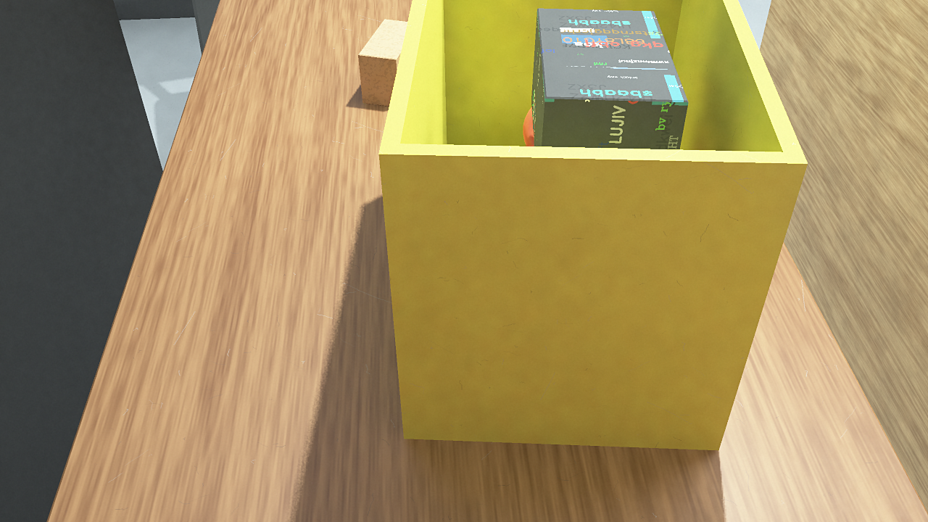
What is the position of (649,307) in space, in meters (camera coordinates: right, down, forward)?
(0.100, 0.025, 0.467)

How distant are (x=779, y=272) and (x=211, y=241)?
1.485ft

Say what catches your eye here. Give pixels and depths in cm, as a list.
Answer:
- box (381, 62): 82.6 cm

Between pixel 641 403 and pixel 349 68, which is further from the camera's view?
pixel 349 68

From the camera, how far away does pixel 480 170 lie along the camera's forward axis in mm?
413

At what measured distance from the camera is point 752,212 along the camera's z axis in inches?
16.59

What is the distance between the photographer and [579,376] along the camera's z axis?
0.51 meters

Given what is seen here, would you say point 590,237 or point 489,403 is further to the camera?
point 489,403

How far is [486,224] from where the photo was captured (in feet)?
1.43

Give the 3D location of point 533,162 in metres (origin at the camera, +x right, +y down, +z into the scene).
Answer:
(0.033, -0.047, 0.408)

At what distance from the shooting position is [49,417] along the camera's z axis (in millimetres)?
1017

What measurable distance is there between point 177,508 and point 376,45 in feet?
1.61

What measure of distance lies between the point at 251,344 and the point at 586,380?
249 millimetres

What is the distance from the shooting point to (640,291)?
1.508 ft

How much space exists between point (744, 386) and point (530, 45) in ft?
1.01

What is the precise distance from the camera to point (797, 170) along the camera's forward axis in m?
0.40

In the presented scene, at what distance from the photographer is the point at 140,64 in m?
2.47

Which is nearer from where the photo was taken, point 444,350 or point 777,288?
point 444,350
